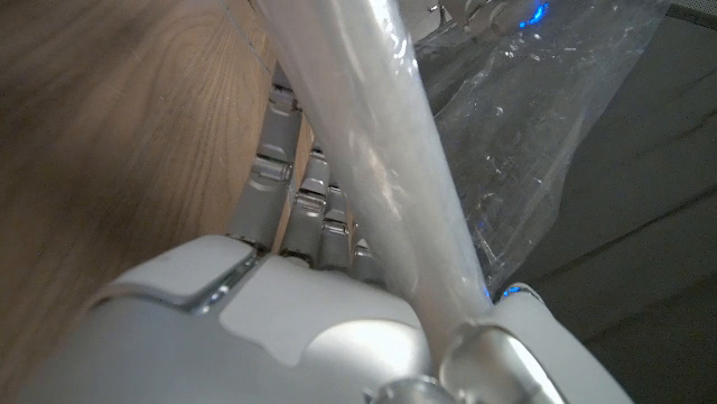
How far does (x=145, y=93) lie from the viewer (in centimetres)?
16.7

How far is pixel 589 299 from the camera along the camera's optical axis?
14.47 inches

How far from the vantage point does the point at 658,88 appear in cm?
49.2

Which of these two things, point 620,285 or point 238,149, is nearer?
point 238,149

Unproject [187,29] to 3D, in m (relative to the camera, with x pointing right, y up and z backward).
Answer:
(-0.182, 0.173, -0.258)

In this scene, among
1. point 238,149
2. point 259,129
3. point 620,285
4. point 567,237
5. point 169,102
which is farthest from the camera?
point 567,237

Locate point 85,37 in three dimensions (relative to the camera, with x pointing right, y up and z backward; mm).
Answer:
(-159, 92, -143)

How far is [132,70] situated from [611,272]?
0.590 metres

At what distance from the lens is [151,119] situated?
0.531ft

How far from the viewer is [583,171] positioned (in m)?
0.467

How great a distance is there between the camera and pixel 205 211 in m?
0.171

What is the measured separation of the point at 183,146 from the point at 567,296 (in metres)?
0.512

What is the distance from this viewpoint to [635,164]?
1.433ft

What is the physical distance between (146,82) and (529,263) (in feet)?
1.742

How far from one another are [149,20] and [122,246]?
0.196 m

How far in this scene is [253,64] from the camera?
1.327ft

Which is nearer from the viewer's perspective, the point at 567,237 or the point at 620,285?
the point at 620,285

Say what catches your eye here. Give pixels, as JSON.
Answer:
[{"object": "roll", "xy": [381, 168]}]
